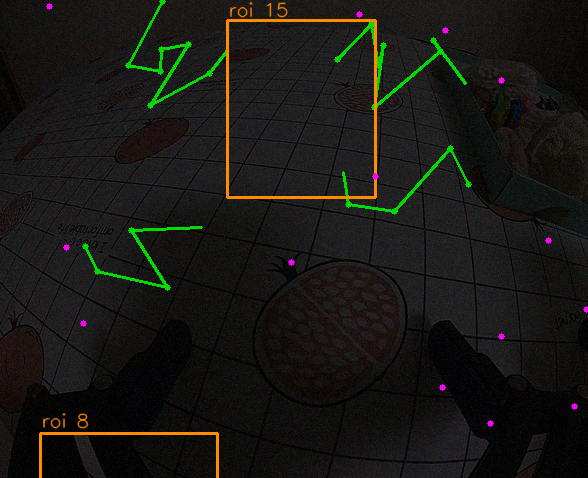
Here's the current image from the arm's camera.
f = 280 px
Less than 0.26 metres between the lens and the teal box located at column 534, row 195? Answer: Yep.
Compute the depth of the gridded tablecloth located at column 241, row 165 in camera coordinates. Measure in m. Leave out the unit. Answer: 0.180
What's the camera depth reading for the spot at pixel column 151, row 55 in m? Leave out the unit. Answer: 0.418
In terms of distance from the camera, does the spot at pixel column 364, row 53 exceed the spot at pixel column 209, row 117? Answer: Yep.
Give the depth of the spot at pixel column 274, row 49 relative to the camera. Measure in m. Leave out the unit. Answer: 0.340
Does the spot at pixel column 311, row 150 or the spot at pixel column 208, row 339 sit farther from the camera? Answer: spot at pixel column 311, row 150
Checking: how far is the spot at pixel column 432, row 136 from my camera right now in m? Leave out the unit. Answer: 0.196
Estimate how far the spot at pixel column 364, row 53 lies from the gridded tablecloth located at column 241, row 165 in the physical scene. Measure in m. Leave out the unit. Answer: 0.293
